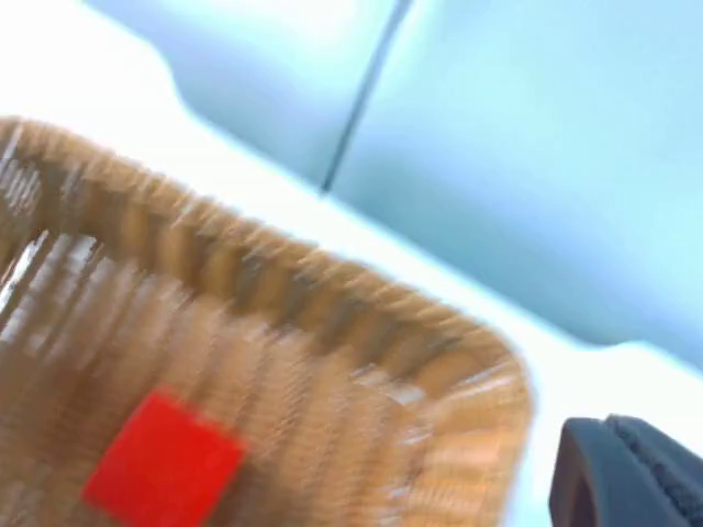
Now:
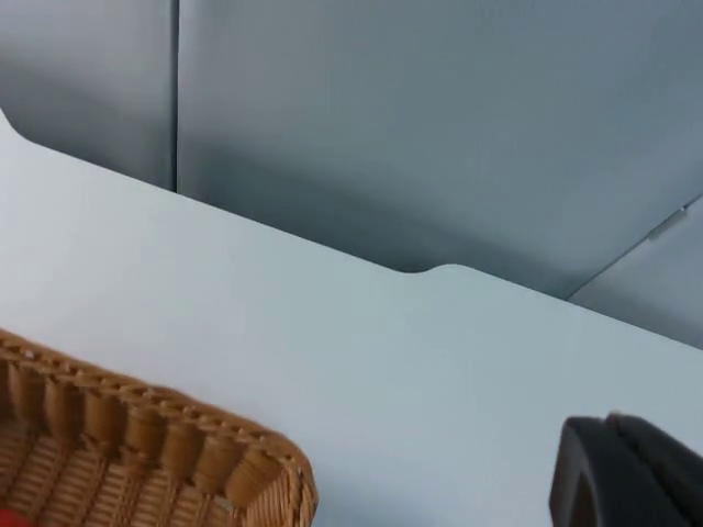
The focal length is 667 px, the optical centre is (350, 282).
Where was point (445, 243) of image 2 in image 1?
[624, 309]
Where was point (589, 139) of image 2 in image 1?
out of view
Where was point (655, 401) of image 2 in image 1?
out of view
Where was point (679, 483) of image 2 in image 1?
on the gripper
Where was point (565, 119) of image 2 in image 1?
out of view
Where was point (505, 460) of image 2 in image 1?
out of view
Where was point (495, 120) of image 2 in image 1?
out of view
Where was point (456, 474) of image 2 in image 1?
out of view
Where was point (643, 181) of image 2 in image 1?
out of view
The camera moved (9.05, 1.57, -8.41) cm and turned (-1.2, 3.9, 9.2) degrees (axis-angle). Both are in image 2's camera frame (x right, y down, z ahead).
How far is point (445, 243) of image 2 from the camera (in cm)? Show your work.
Same point in image 1: (624, 309)
Lens distortion: small
Without the rotation = (624, 309) rotated by (1.2, -3.9, -9.2) degrees = (572, 255)
Shift in x = 572 - 445 = 127 px
Pixels from centre = 572 - 350 = 222 px
Depth = (focal length · move right - pixels from centre · move ahead) / shift = (667 · 9.05 - 222 · (-8.41)) / 127 = (6036.35 - (-1867.02)) / 127 = 7903.37 / 127 = 62.2 cm
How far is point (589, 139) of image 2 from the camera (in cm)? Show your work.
Same point in image 1: out of view, so can't triangulate
Depth by eye ≈ 48.5 cm
